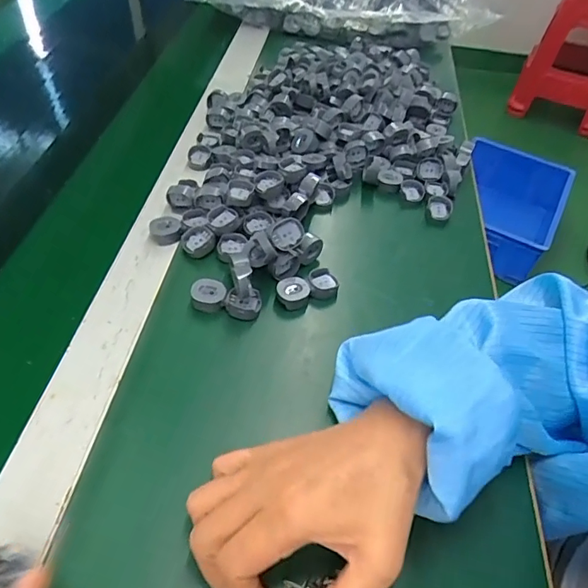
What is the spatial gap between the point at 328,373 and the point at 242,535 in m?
0.141

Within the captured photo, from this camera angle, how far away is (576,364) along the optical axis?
333 mm

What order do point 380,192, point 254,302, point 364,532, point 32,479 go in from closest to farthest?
1. point 364,532
2. point 32,479
3. point 254,302
4. point 380,192

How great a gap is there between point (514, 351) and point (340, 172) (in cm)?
28.5

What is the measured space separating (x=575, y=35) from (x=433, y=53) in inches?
64.86

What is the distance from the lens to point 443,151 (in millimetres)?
560

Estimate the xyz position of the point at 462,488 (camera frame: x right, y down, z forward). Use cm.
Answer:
(8.5, 9.8, 24.7)

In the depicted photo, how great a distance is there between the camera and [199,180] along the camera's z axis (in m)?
0.497

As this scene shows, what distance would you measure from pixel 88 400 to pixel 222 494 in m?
0.130

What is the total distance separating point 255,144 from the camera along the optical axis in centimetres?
52.0

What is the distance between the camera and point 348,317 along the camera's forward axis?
0.412 meters

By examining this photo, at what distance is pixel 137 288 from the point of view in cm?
41.9

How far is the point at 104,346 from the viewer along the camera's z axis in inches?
14.92

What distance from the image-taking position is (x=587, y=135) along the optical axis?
80.66 inches

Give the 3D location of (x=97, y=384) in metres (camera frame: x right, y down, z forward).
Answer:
(-0.143, 0.066, 0.356)

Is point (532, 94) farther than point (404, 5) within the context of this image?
Yes

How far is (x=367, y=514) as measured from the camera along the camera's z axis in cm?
25.1

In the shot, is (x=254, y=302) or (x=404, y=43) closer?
(x=254, y=302)

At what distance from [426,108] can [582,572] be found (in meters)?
0.510

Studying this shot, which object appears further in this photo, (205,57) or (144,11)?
(144,11)

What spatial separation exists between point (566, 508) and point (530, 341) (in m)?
0.105

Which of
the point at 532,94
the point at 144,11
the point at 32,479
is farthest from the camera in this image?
the point at 532,94

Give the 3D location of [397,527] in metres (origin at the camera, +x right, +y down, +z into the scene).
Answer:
(0.053, 0.120, 0.251)
